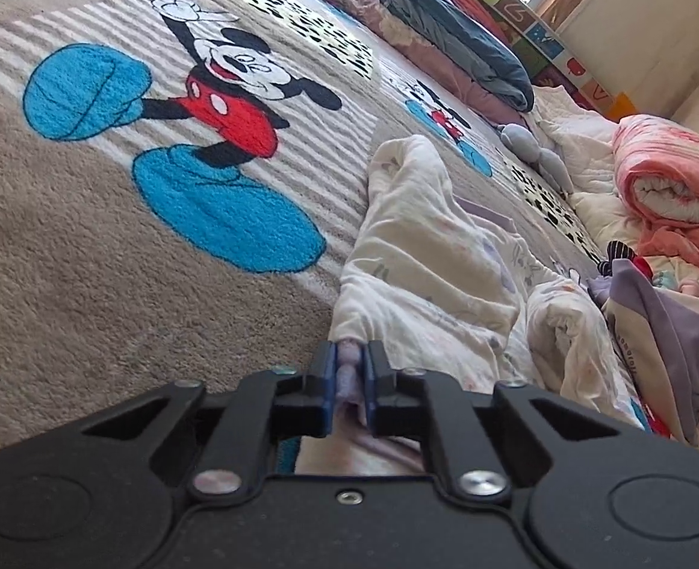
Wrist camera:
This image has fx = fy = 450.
Assess if the surface at (50,73) is at a larger distance from the camera than the surface at (229,36).
(A) Yes
(B) No
B

From the camera, how far is the surface at (138,11)?
(A) 64 cm
(B) 33 cm
(C) 17 cm
B

What's the additional depth of the surface at (525,166) compared with the surface at (147,374)?
(A) 88 cm
(B) 55 cm
(C) 34 cm
(D) 21 cm
A

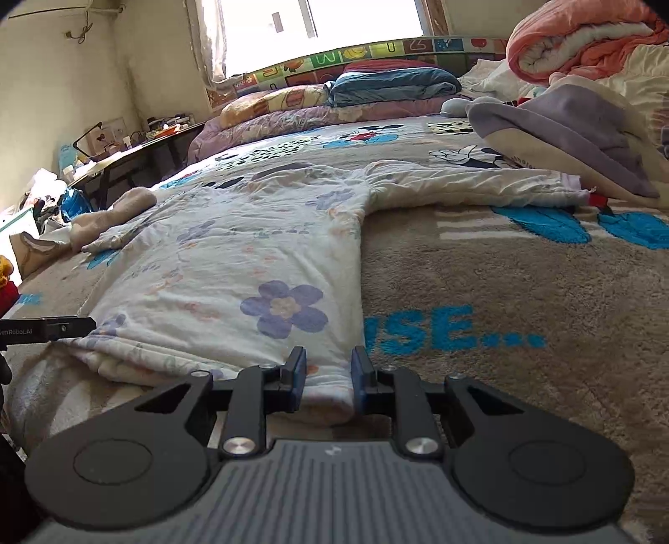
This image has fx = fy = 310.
Assess if the surface at (345,339) is at a larger distance from the camera than the surface at (320,436).
(A) Yes
(B) No
A

From the camera, how far is the surface at (207,487)?
(A) 4 cm
(B) 6 cm
A

What's the additional depth of the surface at (91,142) compared with the surface at (218,286)?
(A) 29 cm
(B) 47 cm
(C) 125 cm
(D) 77 cm
C

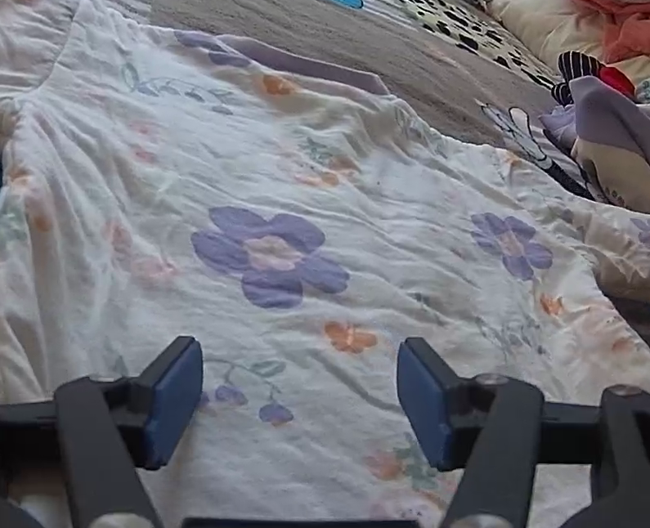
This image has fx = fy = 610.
Assess if the surface at (319,174) is at a larger distance from the camera than the surface at (272,475).
(A) Yes
(B) No
A

From the camera, how far is the surface at (303,190)?
(A) 12 cm
(B) 25 cm
B

What's the additional depth of the surface at (150,114) compared with the surface at (0,299)?
(A) 12 cm
(B) 7 cm
(C) 5 cm
(D) 3 cm
A

